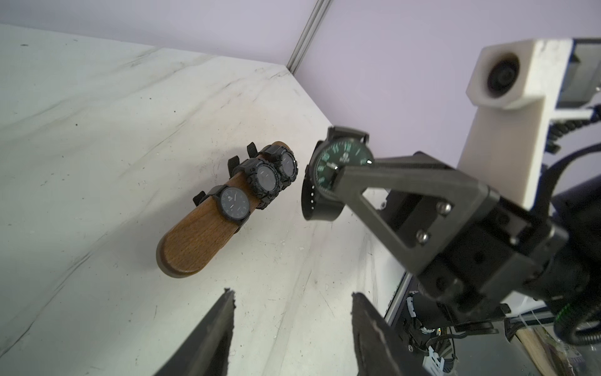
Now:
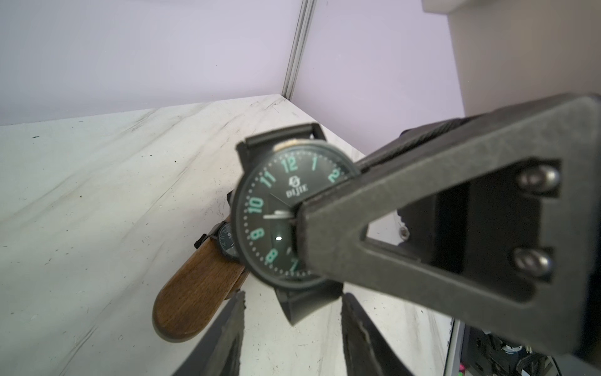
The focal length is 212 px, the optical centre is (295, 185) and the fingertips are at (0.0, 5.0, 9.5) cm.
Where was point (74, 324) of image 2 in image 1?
[72, 245]
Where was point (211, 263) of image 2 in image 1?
[211, 219]
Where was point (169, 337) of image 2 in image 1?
[171, 272]
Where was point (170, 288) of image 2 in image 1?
[175, 233]
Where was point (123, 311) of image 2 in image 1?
[119, 242]
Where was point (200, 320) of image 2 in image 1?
[198, 264]
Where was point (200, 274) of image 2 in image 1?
[201, 227]
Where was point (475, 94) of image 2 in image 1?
[470, 157]
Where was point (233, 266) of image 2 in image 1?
[228, 225]
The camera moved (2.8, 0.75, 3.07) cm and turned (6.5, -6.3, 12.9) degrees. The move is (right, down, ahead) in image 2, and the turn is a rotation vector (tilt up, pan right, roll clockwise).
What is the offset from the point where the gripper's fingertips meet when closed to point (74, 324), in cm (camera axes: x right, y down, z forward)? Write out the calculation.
Same point in image 1: (72, 245)
Lens distortion: small
With the camera's turn undone = (72, 245) rotated by (-6.5, 6.3, -12.9) degrees = (127, 309)
Shift in x = 127 - 74 = 53 px
Pixels from centre = 127 - 295 = -168 px
Depth = (focal length * move right - pixels from centre * move ahead) / shift = (212 * 2.8 - (-168) * 3.07) / 53 = (593.6 - (-515.76)) / 53 = 1109.36 / 53 = 20.9 cm
Right of the camera ~ -21.9 cm
Down from the camera ~ 12.9 cm
From the fingertips = (right, down, depth) - fingertips = (-21.9, 12.9, 20.9) - (0.0, 5.0, 9.5) = (-21.9, 7.9, 11.4) cm
Would closing now pinch that exact spot? no
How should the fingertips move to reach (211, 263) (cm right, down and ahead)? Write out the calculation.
Same point in image 1: (211, 219)
Lens distortion: small
With the camera's turn undone = (211, 219) rotated by (-6.5, 6.3, -12.9) degrees = (247, 258)
Shift in x = 247 - 211 = 36 px
Pixels from centre = 247 - 295 = -48 px
Depth = (focal length * move right - pixels from centre * move ahead) / shift = (212 * 2.8 - (-48) * 3.07) / 36 = (593.6 - (-147.36)) / 36 = 740.96 / 36 = 20.6 cm
Right of the camera ~ -8.2 cm
Down from the camera ~ 7.1 cm
From the fingertips = (right, down, depth) - fingertips = (-8.2, 7.1, 20.6) - (0.0, 5.0, 9.5) = (-8.2, 2.1, 11.1) cm
Would closing now pinch that exact spot? no
